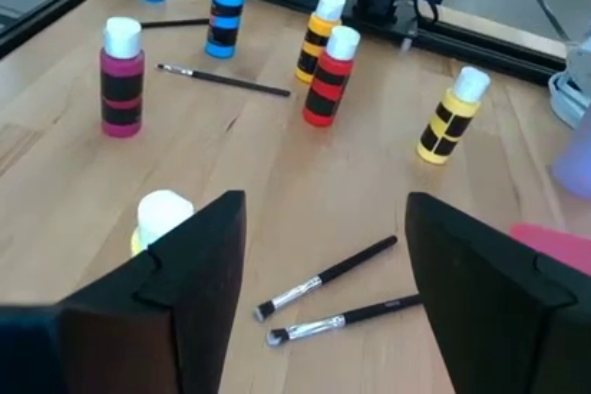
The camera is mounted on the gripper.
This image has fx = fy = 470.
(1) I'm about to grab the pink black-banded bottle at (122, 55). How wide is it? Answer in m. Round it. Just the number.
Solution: 0.03
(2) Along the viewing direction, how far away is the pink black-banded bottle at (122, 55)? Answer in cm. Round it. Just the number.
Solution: 35
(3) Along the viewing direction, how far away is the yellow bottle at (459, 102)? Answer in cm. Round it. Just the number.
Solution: 42
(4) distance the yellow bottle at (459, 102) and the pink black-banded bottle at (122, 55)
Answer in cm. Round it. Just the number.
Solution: 29
